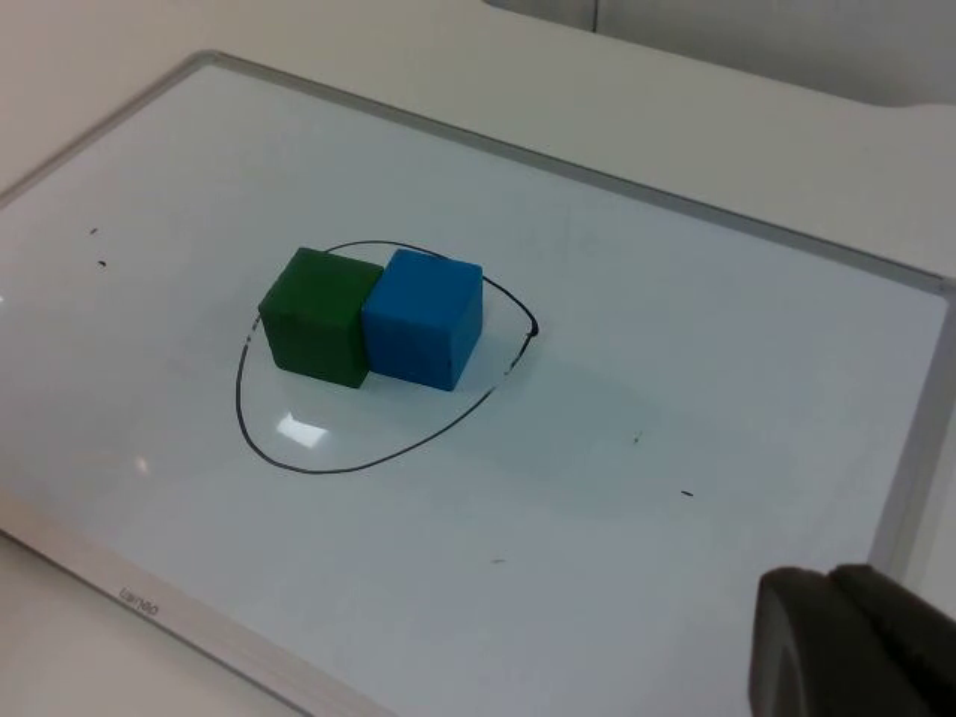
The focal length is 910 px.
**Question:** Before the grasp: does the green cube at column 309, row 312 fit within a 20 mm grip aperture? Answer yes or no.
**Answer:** No.

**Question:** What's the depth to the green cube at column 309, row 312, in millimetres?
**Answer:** That's 458 mm.

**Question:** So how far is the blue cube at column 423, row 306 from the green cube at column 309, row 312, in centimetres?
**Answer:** Around 5.7 cm, point to point.

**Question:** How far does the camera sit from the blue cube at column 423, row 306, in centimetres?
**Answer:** 45.9 cm.

